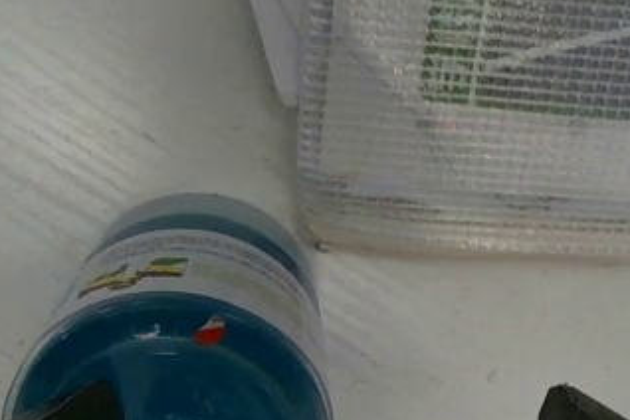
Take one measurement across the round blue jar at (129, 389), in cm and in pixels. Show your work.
Physical span ≈ 6.1 cm
Edge pixels: (7, 404), (324, 366)
Span in pixels = √((324 − 7)² + (404 − 366)²) = 319 px
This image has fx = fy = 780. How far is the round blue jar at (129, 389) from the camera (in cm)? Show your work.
Distance from the camera = focal length × physical span / span in pixels = 780 × 6.1 / 319 = 14.9 cm
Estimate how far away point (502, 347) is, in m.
0.23
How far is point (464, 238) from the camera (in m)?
0.20
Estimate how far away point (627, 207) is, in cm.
19.8
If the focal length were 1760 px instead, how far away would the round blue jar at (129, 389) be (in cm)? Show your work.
Distance from the camera = focal length × physical span / span in pixels = 1760 × 6.1 / 319 = 33.7 cm
